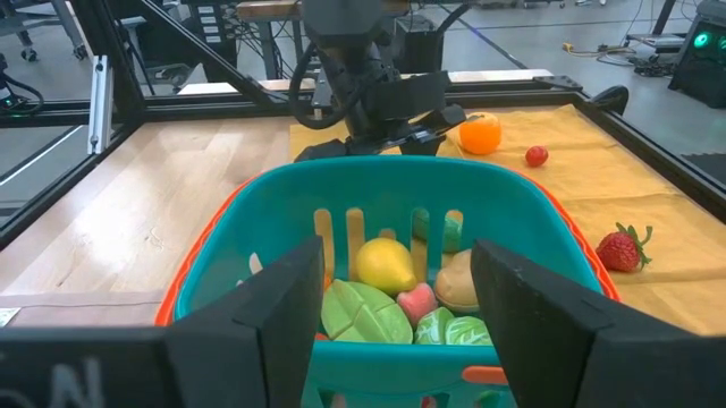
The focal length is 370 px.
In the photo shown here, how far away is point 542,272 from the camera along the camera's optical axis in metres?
0.083

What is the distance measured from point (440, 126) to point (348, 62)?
107 mm

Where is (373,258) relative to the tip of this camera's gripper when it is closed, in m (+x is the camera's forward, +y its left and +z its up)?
(0.169, 0.002, -0.025)

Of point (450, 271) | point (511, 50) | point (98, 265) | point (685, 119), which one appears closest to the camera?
point (450, 271)

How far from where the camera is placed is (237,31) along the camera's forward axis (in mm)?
1770

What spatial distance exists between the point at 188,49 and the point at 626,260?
0.583 meters

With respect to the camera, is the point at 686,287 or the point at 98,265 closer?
the point at 686,287

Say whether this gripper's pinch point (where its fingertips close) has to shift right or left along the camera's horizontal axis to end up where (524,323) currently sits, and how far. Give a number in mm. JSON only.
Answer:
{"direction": "right", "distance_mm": 24}

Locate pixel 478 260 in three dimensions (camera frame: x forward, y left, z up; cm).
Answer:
(10.2, -3.2, -1.6)

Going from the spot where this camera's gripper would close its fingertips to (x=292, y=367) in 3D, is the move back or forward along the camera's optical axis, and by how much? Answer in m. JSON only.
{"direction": "back", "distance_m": 0.027}

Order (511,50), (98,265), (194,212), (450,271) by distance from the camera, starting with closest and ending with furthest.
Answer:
(450,271), (98,265), (194,212), (511,50)

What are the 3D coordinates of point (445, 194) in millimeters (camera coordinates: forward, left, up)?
(283, -64, 5)

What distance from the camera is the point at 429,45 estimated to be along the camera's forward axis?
7.299ft

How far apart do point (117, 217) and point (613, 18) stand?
4.850 meters

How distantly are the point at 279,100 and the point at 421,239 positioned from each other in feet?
1.256

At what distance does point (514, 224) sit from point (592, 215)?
160 mm

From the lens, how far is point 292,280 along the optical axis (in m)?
0.079

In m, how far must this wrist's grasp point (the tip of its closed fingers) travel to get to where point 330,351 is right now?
0.062

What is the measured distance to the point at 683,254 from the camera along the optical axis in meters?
0.323

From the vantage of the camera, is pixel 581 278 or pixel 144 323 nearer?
pixel 581 278

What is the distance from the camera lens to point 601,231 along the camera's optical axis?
13.84 inches

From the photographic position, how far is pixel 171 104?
0.602 metres

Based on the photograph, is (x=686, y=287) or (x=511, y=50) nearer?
(x=686, y=287)

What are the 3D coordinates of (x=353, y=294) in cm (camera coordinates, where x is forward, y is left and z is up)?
(25.2, 0.6, -6.3)

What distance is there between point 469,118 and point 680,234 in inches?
9.77

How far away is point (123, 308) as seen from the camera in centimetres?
29.5

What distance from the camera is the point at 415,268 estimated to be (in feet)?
0.990
